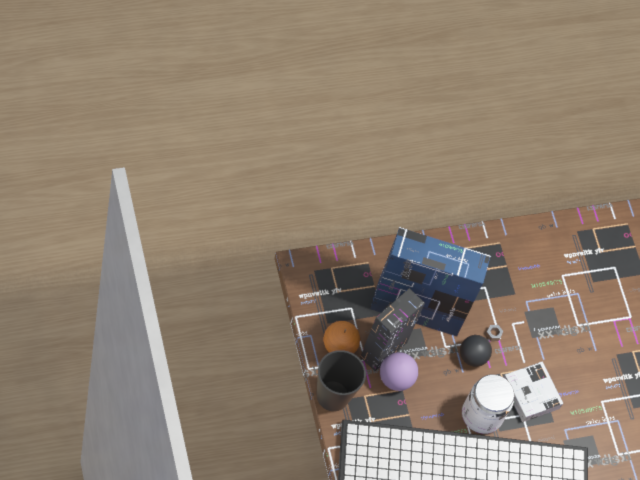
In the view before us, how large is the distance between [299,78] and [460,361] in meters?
1.493

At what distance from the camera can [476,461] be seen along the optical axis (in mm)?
3488

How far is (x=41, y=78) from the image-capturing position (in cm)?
481.4

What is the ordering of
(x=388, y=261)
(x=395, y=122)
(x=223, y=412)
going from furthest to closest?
(x=395, y=122), (x=223, y=412), (x=388, y=261)

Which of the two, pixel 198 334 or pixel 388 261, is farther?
pixel 198 334

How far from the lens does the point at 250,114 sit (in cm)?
485.1

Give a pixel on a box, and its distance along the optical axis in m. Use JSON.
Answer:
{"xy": [432, 279], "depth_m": 3.451}

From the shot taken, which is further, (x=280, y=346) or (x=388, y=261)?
(x=280, y=346)

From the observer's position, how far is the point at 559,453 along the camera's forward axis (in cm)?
351.4

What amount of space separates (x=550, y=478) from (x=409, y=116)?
1.601 meters

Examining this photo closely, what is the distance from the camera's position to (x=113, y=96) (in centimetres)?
481.9

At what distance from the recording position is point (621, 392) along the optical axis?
360.4 centimetres

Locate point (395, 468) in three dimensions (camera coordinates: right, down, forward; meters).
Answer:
(0.129, 0.390, 3.457)

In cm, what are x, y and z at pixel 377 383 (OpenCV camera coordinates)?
(10.1, 25.1, 354.4)

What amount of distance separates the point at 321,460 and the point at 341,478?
3.404 ft

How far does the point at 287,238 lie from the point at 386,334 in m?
1.311

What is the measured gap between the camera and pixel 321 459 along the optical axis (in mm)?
4473

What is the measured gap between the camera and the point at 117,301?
134.21 inches
